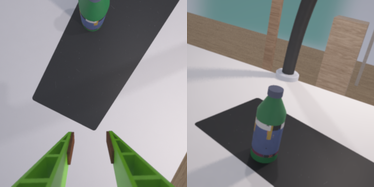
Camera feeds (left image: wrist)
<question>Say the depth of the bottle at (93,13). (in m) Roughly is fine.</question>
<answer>Roughly 0.23 m.</answer>
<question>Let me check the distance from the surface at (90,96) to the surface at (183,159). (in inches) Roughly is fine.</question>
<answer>Roughly 72 in.</answer>
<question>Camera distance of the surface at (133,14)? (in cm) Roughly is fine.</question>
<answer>Roughly 35 cm.</answer>
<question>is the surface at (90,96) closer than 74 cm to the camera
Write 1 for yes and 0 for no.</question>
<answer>1</answer>
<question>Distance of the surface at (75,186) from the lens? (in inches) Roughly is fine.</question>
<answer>Roughly 19 in.</answer>
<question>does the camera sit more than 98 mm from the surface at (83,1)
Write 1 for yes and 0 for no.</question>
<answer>1</answer>
